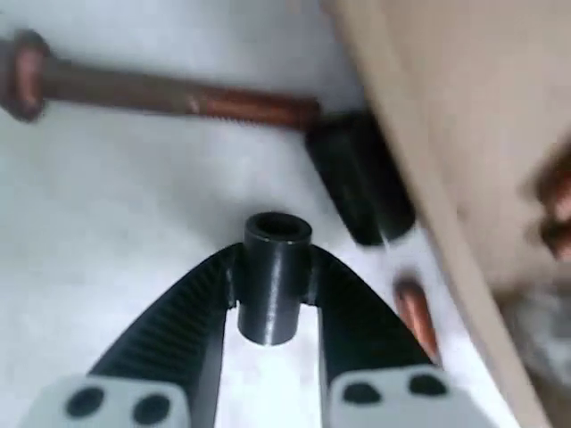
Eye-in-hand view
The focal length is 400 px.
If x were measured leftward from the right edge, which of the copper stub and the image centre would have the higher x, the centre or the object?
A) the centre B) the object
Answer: A
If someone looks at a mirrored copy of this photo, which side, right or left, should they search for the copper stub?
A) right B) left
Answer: B
